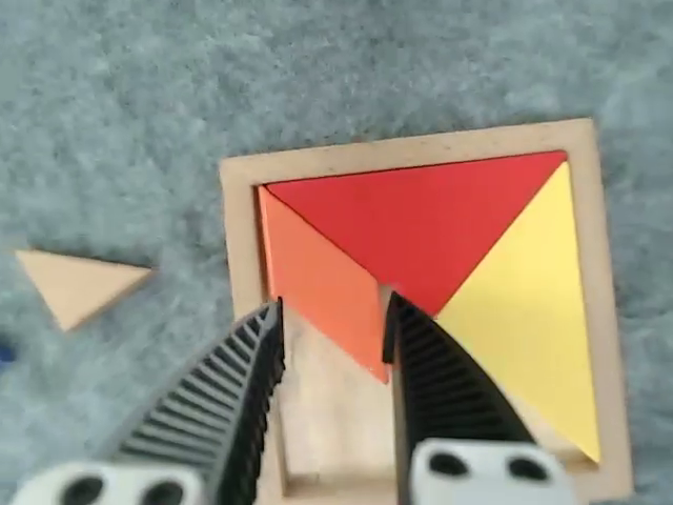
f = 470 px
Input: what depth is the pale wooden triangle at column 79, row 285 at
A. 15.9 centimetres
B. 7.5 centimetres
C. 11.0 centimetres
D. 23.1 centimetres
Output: A.
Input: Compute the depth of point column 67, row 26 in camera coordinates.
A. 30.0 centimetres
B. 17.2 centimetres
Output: B.
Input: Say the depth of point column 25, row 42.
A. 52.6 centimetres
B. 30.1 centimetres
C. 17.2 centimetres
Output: C.
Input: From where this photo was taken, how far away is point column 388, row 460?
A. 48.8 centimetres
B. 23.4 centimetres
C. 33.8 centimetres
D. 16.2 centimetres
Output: D.
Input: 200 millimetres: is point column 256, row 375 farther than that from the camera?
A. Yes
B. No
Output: B.
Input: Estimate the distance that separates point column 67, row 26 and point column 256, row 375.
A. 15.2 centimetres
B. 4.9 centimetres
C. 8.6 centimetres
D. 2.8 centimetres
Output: A.
